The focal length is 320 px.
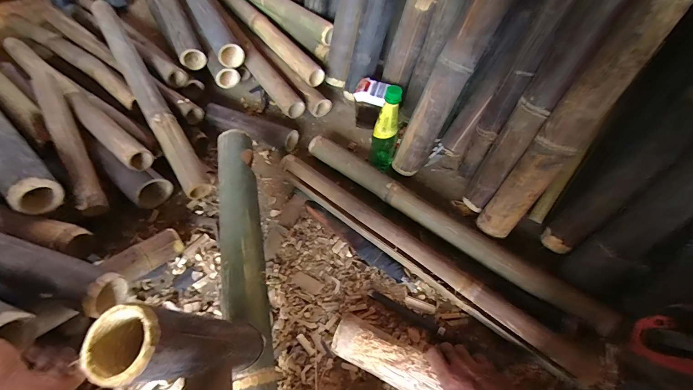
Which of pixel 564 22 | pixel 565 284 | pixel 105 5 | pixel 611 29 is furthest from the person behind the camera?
pixel 105 5

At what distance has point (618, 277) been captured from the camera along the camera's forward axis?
0.527 meters

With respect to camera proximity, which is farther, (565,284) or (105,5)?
(105,5)

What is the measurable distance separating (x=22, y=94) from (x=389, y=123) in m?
0.831

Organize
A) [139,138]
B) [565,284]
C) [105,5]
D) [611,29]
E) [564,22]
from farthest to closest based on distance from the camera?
[105,5] → [139,138] → [565,284] → [564,22] → [611,29]

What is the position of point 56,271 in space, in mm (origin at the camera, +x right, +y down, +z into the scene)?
(-399, 106, 446)

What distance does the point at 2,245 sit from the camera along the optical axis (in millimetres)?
466

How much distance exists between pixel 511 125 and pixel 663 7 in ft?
0.772

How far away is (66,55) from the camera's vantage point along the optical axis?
0.827 meters

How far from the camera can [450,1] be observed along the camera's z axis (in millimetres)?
662

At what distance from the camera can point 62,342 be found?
0.521 m

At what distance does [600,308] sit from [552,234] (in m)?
0.143

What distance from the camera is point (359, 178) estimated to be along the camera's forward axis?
27.65 inches

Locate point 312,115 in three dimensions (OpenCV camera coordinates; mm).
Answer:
(-88, -206, 844)

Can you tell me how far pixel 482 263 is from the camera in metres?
0.612

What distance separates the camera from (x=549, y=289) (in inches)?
22.32

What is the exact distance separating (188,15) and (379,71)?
55.8cm

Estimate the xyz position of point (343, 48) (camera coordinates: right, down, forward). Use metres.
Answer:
(-0.006, -0.372, 0.826)

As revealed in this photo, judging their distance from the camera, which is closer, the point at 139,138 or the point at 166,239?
the point at 166,239

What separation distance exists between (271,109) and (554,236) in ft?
2.357

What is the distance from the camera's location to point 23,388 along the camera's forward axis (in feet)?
1.003

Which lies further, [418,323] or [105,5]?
[105,5]

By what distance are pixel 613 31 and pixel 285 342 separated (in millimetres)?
667
